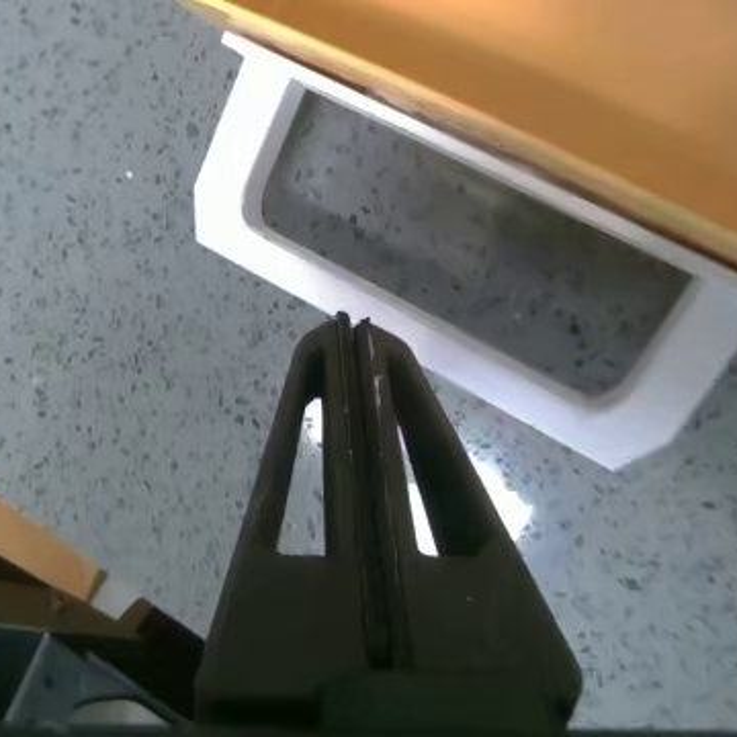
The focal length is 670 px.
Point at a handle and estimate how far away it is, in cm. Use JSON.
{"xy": [615, 426], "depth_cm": 16.9}
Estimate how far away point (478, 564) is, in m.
0.074
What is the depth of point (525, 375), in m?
0.178
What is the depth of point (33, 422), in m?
0.269
